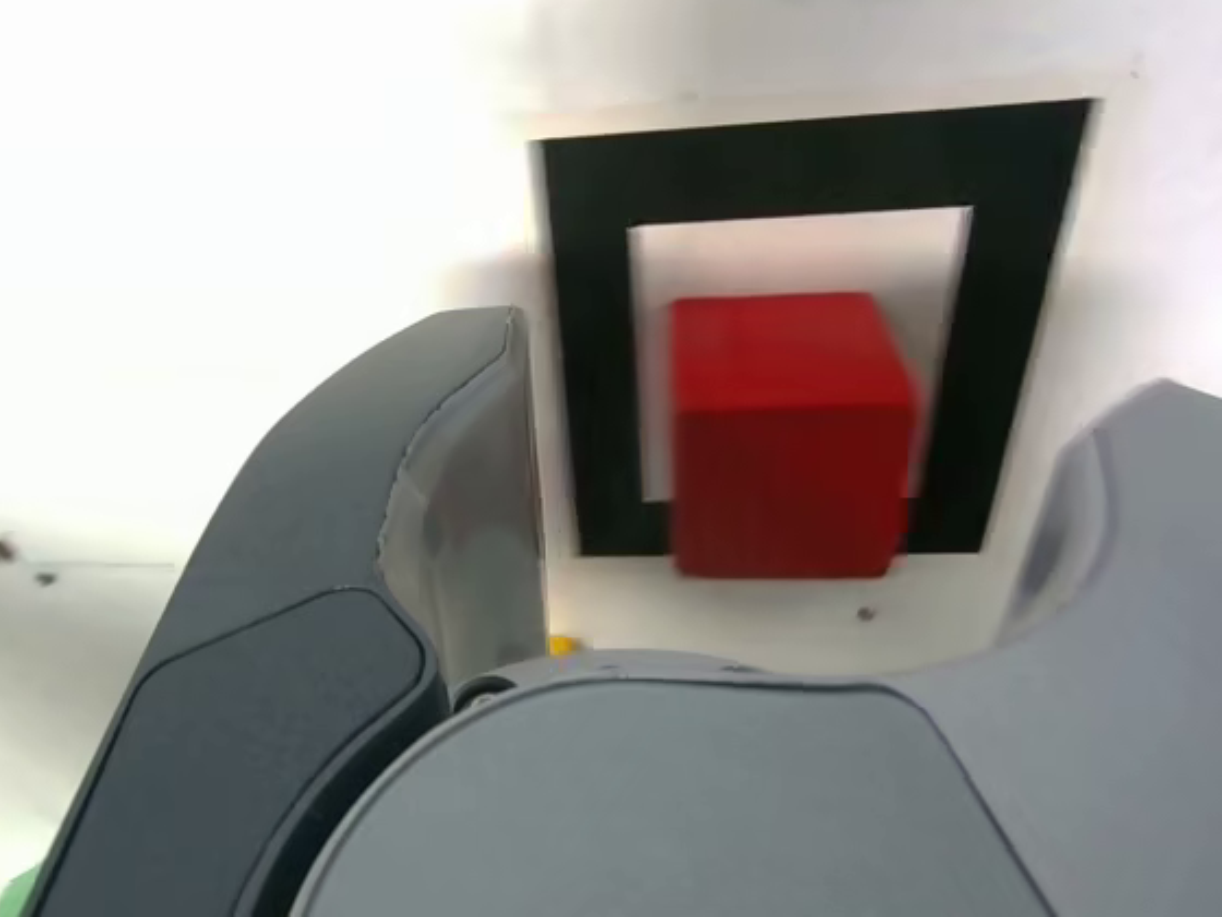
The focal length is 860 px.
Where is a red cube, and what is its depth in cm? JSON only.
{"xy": [793, 383], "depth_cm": 14.6}
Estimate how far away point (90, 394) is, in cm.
20.5
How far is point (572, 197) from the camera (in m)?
0.165
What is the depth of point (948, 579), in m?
0.208
